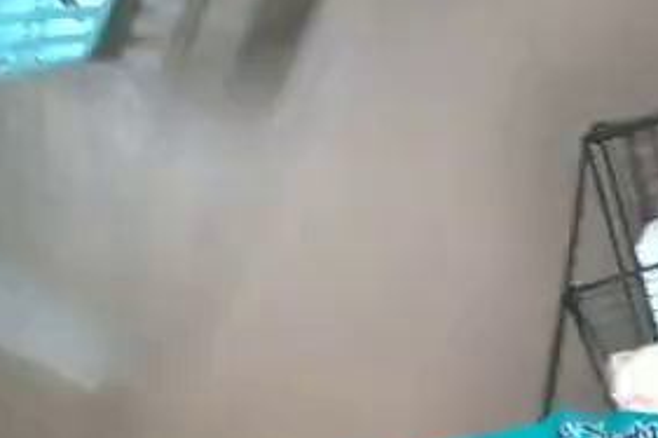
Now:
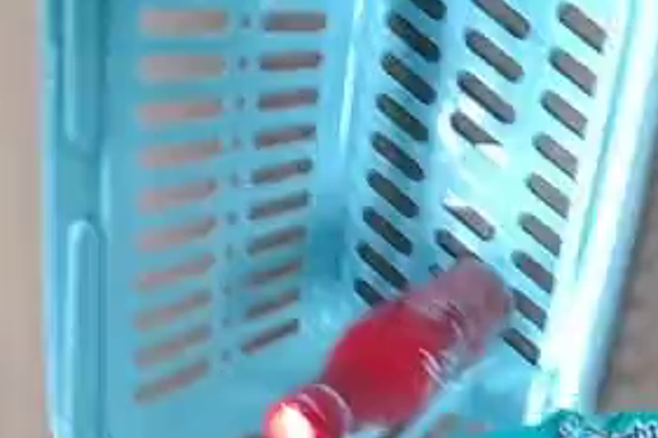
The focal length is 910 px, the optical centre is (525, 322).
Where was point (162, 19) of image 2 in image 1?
out of view
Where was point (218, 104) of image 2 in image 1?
out of view
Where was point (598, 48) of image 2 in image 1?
out of view
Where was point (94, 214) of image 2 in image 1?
out of view
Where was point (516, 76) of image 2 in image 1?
out of view
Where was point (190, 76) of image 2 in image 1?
out of view
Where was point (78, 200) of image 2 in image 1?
out of view
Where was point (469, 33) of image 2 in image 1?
out of view
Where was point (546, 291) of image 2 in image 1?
out of view
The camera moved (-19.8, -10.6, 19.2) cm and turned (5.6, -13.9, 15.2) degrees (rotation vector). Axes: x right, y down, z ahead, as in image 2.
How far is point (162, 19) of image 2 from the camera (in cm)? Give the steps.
In image 1: out of view, so can't triangulate
Depth by eye ≈ 36.8 cm
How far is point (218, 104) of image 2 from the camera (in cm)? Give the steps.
In image 1: out of view, so can't triangulate
Depth by eye ≈ 41.5 cm
